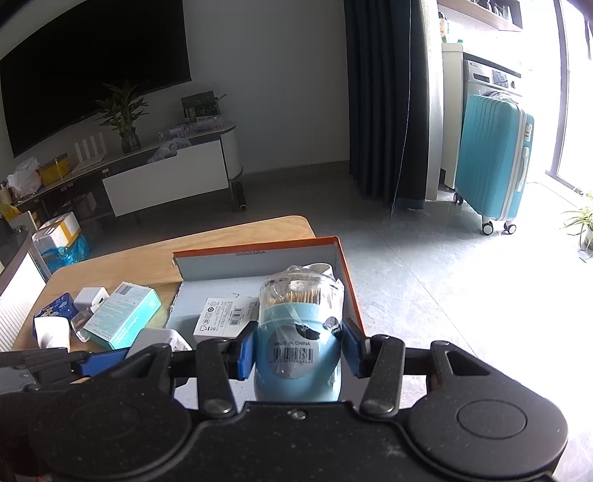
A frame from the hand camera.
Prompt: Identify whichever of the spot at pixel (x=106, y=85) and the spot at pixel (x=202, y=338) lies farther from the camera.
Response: spot at pixel (x=106, y=85)

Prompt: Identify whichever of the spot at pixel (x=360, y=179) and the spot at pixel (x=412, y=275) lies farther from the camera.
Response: spot at pixel (x=360, y=179)

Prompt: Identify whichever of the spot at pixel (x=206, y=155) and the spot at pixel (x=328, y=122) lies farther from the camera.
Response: spot at pixel (x=328, y=122)

